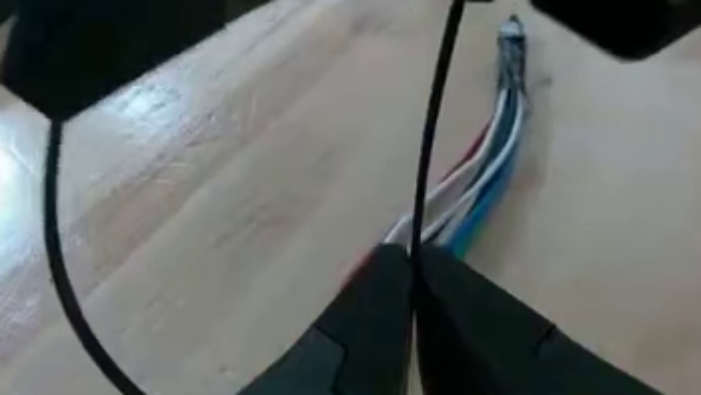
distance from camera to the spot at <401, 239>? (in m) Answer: About 0.225m
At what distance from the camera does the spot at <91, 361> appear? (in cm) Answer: About 19.3cm
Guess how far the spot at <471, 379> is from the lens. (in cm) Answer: About 7.2cm
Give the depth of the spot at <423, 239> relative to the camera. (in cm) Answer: About 22.1cm
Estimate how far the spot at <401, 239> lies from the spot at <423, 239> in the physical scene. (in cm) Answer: About 0.8cm
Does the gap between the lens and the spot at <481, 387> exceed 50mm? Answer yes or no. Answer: Yes
